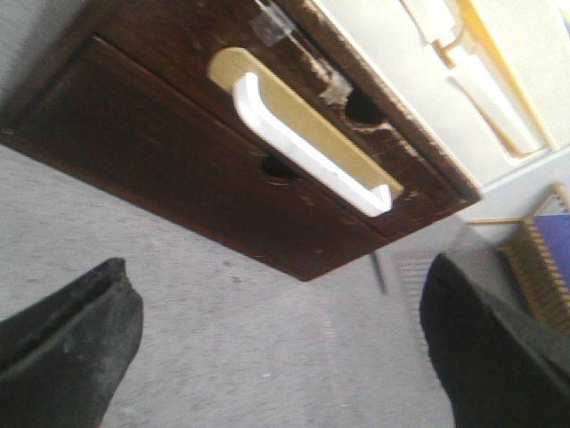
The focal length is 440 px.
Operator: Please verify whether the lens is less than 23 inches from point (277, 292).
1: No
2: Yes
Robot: 2
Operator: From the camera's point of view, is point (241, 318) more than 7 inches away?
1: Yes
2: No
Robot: 1
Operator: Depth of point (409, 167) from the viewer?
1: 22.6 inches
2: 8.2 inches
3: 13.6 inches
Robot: 3
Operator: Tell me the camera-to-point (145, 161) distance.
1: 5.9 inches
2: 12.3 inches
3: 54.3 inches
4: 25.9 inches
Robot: 2
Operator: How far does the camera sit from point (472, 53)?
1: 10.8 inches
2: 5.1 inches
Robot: 1
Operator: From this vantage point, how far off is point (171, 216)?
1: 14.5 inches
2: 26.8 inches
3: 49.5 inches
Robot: 1
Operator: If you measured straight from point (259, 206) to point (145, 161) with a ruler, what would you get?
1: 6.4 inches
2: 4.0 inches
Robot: 2
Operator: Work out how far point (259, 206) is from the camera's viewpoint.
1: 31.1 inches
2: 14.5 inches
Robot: 2
